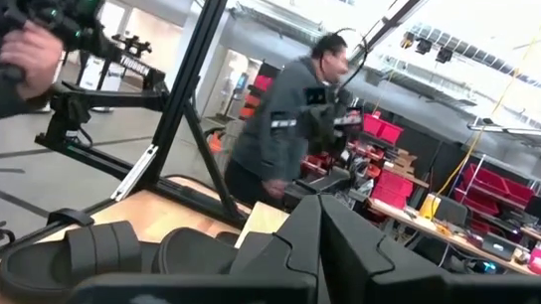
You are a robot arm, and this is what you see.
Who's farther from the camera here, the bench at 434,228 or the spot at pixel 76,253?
the bench at 434,228
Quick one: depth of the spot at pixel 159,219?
0.65 m
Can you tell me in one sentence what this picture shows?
A tilted view of a busy workshop or lab, with a dark-haired person in a dark top standing among equipment and cluttered tables.
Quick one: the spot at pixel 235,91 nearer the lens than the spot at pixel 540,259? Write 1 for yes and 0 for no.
0
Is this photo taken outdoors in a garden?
No, it's indoors.
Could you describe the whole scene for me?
This is a bright indoor workspace seen at a tilt, with black gripper parts in the foreground and a pair of black strapped items on a light wooden surface. A person in a dark grey top stands in the middle near some equipment, and someone's hand holds a black device at the upper left. On the right are tables with clutter, red bins and cardboard, under a ceiling with exposed fixtures.
